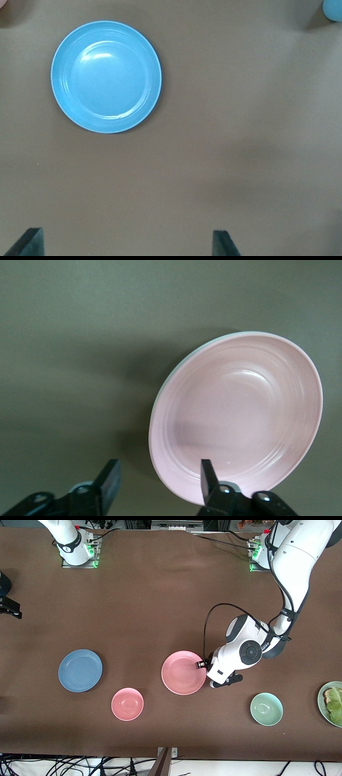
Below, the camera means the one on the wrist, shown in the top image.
Figure out the distance from the fingertips to the blue plate at (107,76). Use cm. No need to be exact. Return JSON.
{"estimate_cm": 41}
